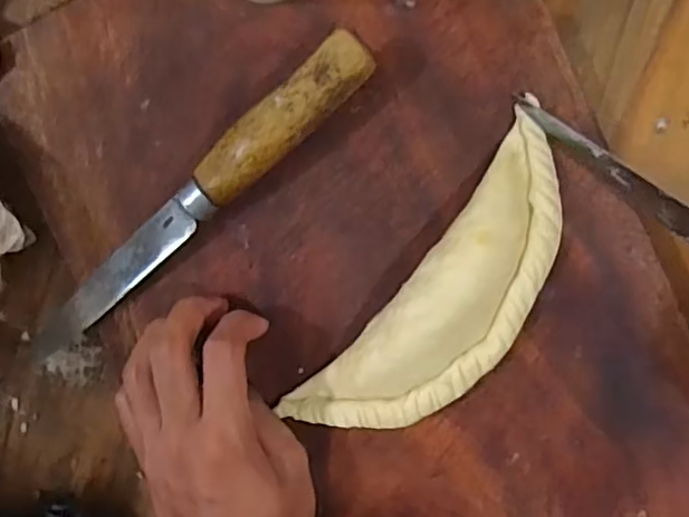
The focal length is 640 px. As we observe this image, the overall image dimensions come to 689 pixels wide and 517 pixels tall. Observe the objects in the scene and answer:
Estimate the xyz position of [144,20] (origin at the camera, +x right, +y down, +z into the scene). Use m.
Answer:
(-0.105, -0.125, 0.327)

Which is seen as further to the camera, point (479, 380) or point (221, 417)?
point (479, 380)

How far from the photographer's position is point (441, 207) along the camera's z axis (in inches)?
12.75

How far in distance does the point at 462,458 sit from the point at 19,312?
0.263 meters

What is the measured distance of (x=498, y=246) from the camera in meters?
0.304

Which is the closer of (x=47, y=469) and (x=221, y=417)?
(x=221, y=417)

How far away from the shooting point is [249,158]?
0.305 metres

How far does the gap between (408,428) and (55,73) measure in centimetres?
26.6

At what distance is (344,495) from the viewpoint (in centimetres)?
34.3

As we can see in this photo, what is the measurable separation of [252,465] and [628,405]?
0.188m

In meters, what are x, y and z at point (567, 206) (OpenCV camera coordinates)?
(0.109, -0.026, 0.318)

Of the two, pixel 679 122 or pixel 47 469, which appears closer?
pixel 679 122

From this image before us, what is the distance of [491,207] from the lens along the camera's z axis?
0.305 meters

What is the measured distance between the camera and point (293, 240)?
333 millimetres

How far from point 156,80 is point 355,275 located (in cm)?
14.6

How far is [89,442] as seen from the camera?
368 millimetres

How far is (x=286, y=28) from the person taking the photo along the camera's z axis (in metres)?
0.321

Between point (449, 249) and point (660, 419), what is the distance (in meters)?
0.137

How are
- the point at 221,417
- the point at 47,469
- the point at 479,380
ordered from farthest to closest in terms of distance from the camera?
the point at 47,469
the point at 479,380
the point at 221,417

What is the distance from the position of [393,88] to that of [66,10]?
0.586 ft

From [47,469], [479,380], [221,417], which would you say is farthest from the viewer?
[47,469]

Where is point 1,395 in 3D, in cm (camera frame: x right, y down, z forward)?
(-20.4, 8.1, 37.0)

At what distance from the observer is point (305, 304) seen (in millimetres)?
335
